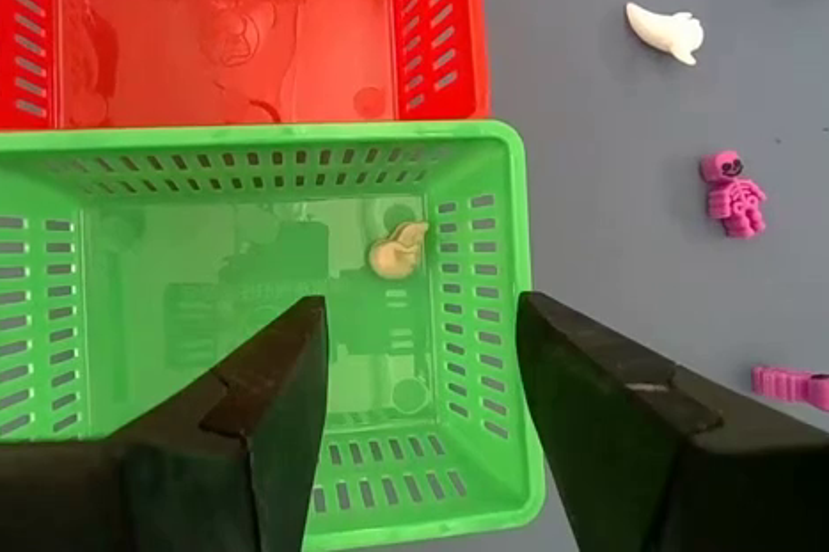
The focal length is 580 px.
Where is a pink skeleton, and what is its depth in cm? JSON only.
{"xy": [735, 197], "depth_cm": 22.6}
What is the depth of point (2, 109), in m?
0.171
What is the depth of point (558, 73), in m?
0.231
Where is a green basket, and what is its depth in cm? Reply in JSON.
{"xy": [141, 240], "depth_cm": 20.2}
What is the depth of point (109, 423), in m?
0.197
